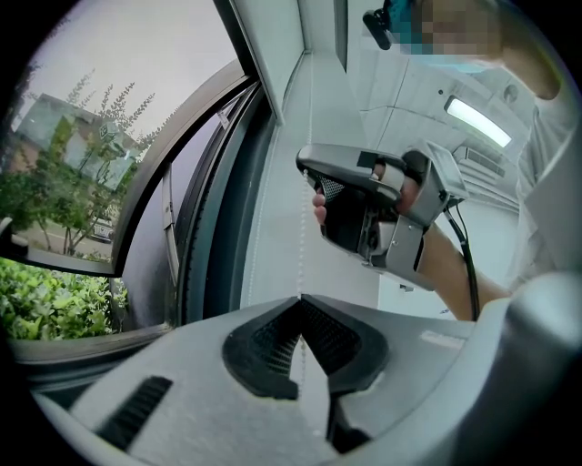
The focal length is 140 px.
### Find the depth of the point at (309, 301). [inches]
3.7

### Along the viewing direction, how far away is the point at (343, 242) in inches?
6.0

### Is it the point at (263, 204) or the point at (361, 270) that's farther from the camera?
point at (263, 204)

### What is the Euclidean distance between the point at (309, 301) and the point at (362, 235) in inches?
3.7

### How much distance separates the camera from the point at (362, 235) in inches?
5.6

### Next, the distance between the point at (263, 204) and the point at (343, 242). [inches]
6.7

### between the point at (416, 277) and the point at (308, 191) which is further from camera
point at (308, 191)

